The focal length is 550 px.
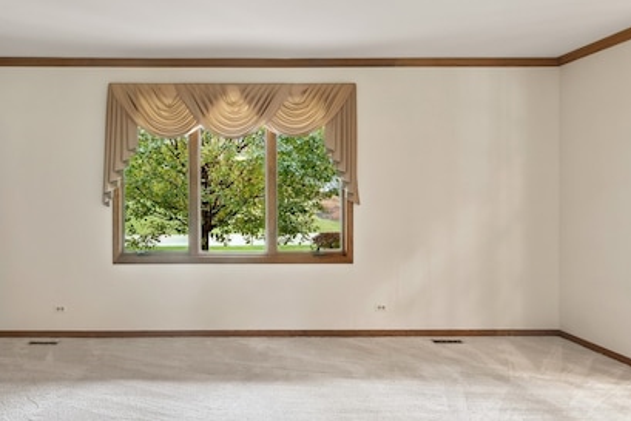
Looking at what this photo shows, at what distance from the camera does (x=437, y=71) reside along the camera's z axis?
225 inches

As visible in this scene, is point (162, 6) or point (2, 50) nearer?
point (162, 6)

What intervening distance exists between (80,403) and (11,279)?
2.23 m

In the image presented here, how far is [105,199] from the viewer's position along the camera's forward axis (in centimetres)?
530

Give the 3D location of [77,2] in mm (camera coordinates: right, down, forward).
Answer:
(-1672, -1467, 3662)

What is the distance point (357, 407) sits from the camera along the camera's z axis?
3.79m

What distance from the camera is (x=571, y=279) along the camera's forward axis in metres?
5.74

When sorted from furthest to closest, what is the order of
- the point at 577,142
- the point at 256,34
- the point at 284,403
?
the point at 577,142 > the point at 256,34 > the point at 284,403

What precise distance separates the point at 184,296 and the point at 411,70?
3.27 m

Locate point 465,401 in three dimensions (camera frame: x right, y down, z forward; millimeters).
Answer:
(1026, 1328, 3971)

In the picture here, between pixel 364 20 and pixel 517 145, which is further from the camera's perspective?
pixel 517 145

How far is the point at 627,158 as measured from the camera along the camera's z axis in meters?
4.96

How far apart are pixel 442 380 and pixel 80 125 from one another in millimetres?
4087

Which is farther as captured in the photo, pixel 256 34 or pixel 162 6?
pixel 256 34

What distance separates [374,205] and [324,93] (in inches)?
49.3

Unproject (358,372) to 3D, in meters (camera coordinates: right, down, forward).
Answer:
(0.34, 1.31, 4.54)

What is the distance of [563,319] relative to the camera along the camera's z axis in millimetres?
5883

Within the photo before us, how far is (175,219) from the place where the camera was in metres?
5.62

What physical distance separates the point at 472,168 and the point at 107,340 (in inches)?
160

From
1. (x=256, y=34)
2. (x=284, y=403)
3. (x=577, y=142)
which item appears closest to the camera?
(x=284, y=403)

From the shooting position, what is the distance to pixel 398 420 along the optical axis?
361 cm

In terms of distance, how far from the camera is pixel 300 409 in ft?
12.2

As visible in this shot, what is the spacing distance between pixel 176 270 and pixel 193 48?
7.23 feet
